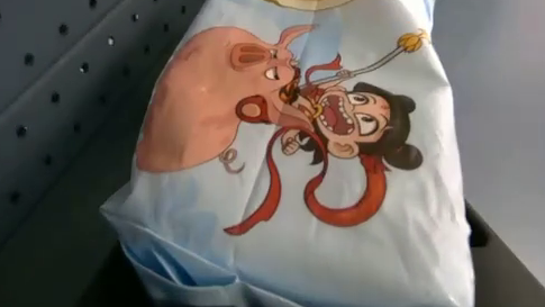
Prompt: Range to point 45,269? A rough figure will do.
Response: 0.18m

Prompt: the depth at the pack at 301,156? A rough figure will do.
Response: 0.07m

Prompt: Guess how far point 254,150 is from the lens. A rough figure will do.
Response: 0.07m

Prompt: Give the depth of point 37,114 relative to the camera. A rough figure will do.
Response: 0.18m

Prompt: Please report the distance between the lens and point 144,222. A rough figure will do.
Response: 0.07m

